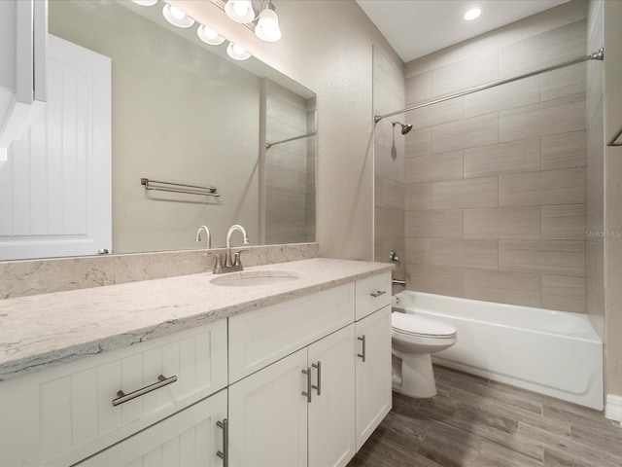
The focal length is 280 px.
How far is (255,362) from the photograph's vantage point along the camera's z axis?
0.79 meters

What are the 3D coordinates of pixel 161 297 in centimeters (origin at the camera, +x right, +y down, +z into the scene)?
(-41, 18, 79)

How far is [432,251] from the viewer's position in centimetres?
288

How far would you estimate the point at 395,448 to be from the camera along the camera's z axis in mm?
1405

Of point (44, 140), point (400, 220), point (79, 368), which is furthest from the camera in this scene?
point (400, 220)

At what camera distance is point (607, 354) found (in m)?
1.63

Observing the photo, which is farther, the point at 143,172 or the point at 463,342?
the point at 463,342

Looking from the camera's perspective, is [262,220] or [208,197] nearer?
[208,197]

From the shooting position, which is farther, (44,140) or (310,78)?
(310,78)

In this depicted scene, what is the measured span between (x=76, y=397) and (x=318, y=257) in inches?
56.7

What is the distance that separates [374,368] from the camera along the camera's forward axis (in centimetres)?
138

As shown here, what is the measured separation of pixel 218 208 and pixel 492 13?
9.02ft

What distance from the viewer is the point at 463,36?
2611mm

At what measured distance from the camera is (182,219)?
1167mm

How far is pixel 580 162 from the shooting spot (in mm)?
2188

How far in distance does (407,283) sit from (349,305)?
1.97 metres

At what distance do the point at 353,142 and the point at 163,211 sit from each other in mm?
1551

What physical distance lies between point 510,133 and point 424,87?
98cm

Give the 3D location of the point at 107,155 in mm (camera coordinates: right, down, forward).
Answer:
(-687, -264, 956)

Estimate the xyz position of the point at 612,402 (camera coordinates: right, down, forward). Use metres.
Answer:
(1.72, 0.96, 1.61)

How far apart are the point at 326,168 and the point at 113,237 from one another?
1306 millimetres

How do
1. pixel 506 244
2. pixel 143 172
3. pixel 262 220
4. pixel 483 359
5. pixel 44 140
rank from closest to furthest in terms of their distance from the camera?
pixel 44 140
pixel 143 172
pixel 262 220
pixel 483 359
pixel 506 244

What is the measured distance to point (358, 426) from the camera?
4.14ft
